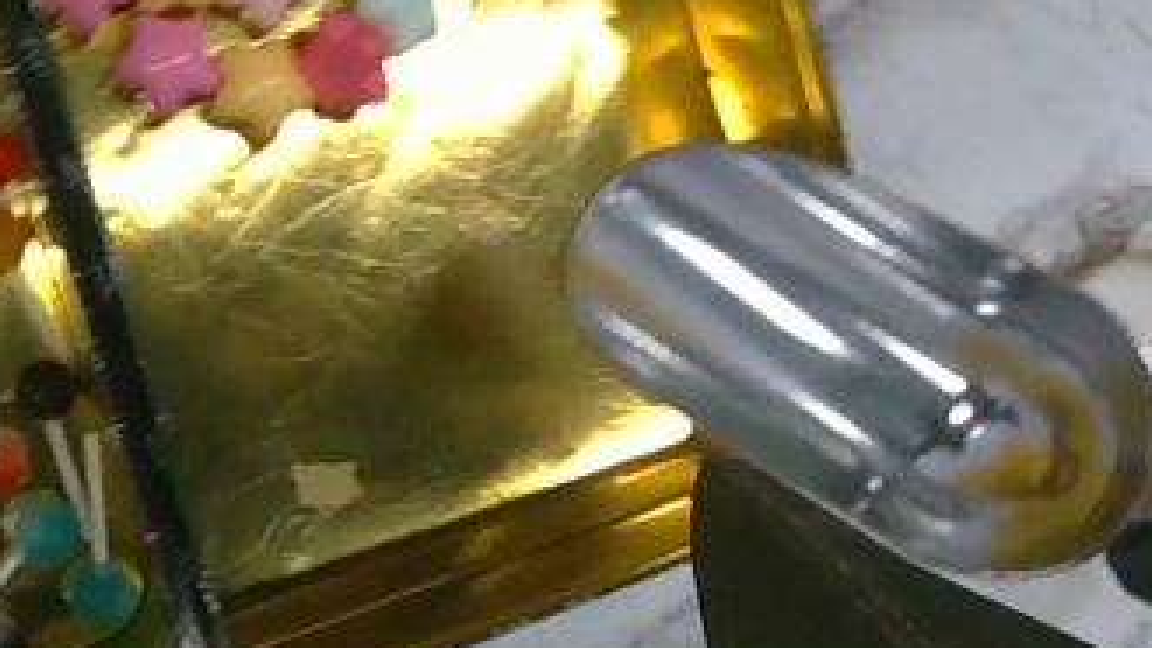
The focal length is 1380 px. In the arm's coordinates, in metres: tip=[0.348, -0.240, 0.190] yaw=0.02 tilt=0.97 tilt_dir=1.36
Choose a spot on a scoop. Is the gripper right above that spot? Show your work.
Scoop: at (852, 341)
Going straight down, the gripper lands at: (151, 454)
Gap right in the image ≈ 0.115 m
Gap up in the image ≈ 0.022 m
Image right, in the arm's axes = (cos(yaw), sin(yaw)) = (cos(0.02), sin(0.02)) = (1.000, 0.020)
Image up, in the arm's axes = (-sin(yaw), cos(yaw)) = (-0.020, 1.000)
Move = gap right × image right + gap up × image up = 0.115 × (1.000, 0.020) + 0.022 × (-0.020, 1.000) = (0.115, 0.024) m
Target = tip + move = (0.348, -0.240) + (0.115, 0.024) = (0.463, -0.216) m
Length of the move = √(0.115² + 0.024²) = 0.117 m
Lined up (within 0.02 m)? 0.117 ≥ 0.02, so no
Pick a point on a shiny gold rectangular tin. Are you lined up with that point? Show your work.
Shiny gold rectangular tin: at (418, 471)
Going straight down, the gripper lands at: (151, 454)
Gap right in the image ≈ 0.072 m
Gap up in the image ≈ -0.006 m
Image right, in the arm's axes = (cos(yaw), sin(yaw)) = (cos(0.02), sin(0.02)) = (1.000, 0.020)
Image up, in the arm's axes = (-sin(yaw), cos(yaw)) = (-0.020, 1.000)
Move = gap right × image right + gap up × image up = 0.072 × (1.000, 0.020) + (-0.006) × (-0.020, 1.000) = (0.072, -0.005) m
Target = tip + move = (0.348, -0.240) + (0.072, -0.005) = (0.420, -0.245) m
Length of the move = √(0.072² + (-0.005)²) = 0.072 m
Lined up (within 0.02 m)? 0.072 ≥ 0.02, so no
